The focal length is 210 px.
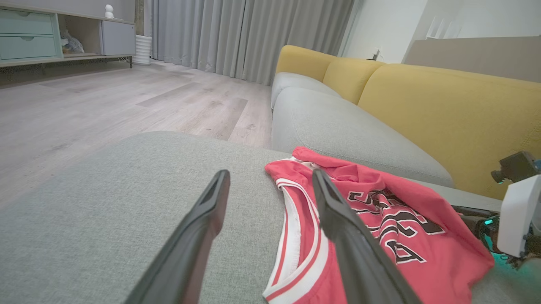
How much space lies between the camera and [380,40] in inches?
79.11

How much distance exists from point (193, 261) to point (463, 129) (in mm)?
952

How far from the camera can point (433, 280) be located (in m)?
0.194

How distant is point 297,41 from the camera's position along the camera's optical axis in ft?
10.523

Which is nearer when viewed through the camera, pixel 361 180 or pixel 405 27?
pixel 361 180

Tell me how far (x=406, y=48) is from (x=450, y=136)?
121.8 cm

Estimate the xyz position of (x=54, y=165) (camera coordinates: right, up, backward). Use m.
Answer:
(-0.816, -0.017, -0.744)

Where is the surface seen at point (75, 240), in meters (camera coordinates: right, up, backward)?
(-0.170, -0.069, -0.172)

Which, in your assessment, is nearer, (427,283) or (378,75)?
(427,283)

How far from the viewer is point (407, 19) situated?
1.625m

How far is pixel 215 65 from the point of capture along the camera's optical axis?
3361mm

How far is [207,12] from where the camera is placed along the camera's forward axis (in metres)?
3.015

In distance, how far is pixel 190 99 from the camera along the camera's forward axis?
1.837m

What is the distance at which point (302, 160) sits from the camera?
370 millimetres

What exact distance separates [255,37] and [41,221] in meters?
3.596

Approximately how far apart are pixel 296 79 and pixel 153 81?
4.809 feet

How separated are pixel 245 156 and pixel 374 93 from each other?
51.62 inches

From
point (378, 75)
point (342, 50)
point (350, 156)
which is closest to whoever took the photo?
point (350, 156)

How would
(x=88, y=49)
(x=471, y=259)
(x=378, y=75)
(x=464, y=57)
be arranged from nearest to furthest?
(x=471, y=259), (x=464, y=57), (x=378, y=75), (x=88, y=49)

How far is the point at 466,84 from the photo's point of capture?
2.430 ft

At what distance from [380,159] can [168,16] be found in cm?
375.1

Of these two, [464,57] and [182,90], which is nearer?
[464,57]

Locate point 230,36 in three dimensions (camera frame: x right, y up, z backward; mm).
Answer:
(-612, 1931, -3170)
